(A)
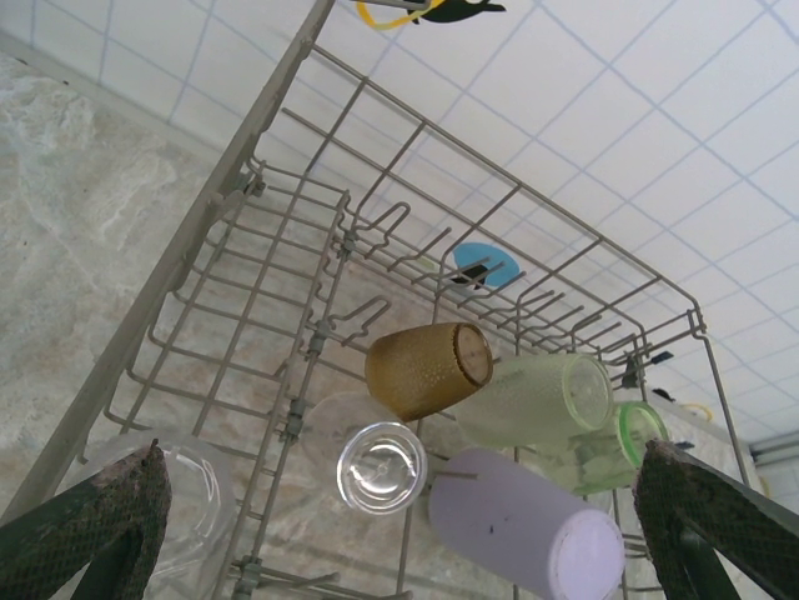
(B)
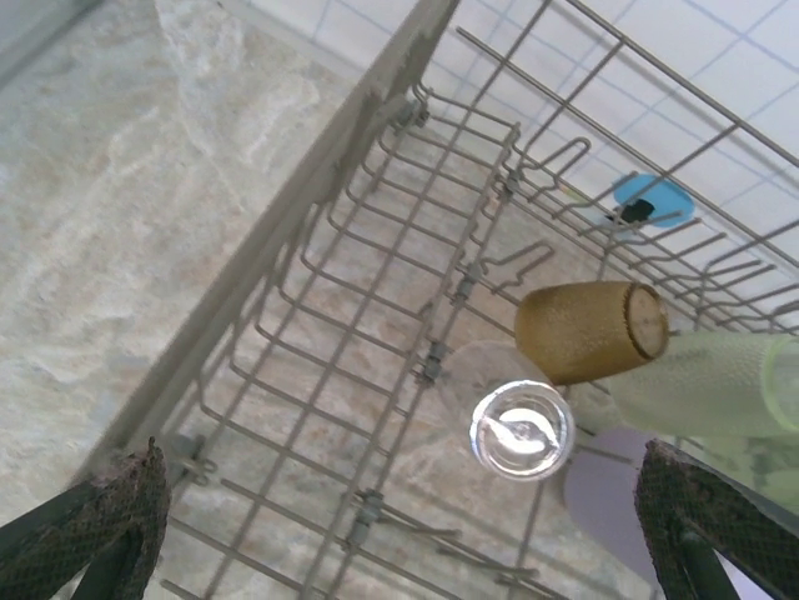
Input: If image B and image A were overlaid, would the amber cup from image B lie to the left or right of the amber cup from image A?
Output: Right
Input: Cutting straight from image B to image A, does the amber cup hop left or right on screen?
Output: Left
